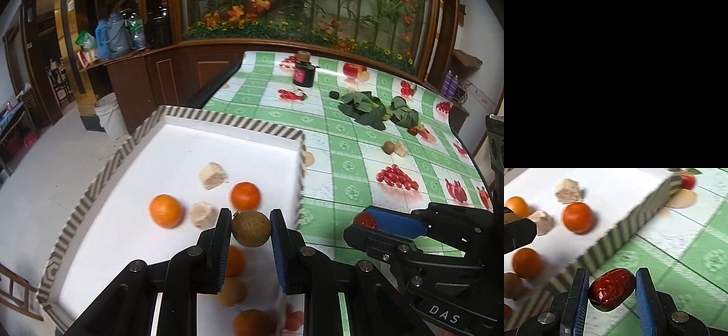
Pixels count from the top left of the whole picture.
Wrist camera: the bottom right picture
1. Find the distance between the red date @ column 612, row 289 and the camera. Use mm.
111 mm from the camera.
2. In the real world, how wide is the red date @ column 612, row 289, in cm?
1.9 cm wide.
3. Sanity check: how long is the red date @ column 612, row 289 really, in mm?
close to 28 mm
